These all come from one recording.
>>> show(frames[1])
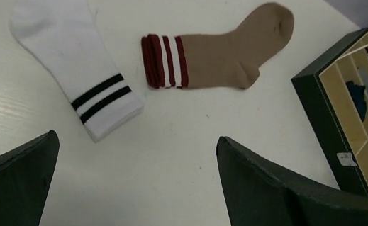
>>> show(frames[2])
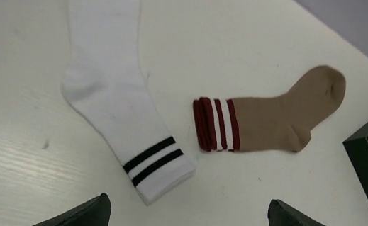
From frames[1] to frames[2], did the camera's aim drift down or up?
Up
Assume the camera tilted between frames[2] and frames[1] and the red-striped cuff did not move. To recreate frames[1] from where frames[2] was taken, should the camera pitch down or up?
Down
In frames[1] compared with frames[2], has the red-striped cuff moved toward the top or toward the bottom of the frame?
Toward the top
